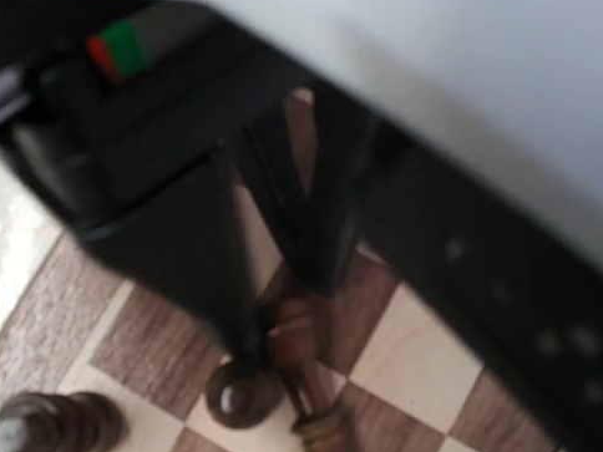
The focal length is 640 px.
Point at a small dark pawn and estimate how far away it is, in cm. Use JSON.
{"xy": [243, 395], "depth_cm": 12.1}
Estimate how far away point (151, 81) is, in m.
0.071
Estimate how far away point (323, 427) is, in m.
0.144
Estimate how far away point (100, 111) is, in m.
0.069
